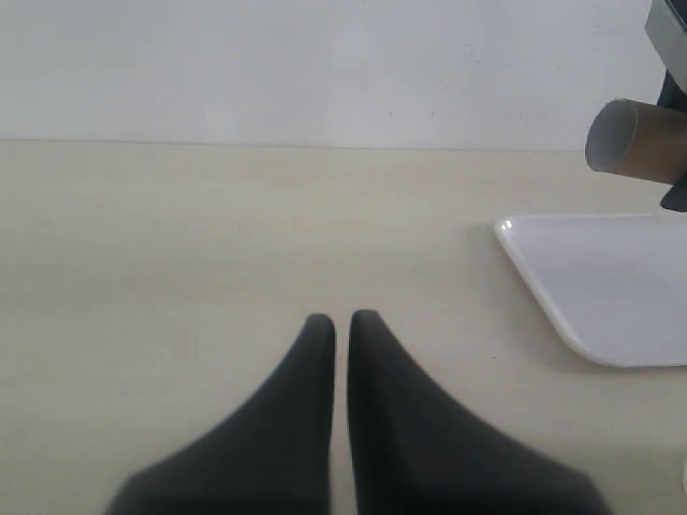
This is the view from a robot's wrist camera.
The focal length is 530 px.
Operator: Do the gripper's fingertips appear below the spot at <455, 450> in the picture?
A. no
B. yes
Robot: A.
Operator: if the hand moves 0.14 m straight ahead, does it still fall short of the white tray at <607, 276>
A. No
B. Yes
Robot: B.
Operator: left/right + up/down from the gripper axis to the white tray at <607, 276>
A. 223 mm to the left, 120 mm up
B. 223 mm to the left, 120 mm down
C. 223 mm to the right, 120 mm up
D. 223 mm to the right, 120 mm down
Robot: D.
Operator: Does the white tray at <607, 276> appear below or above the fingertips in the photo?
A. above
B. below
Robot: A.
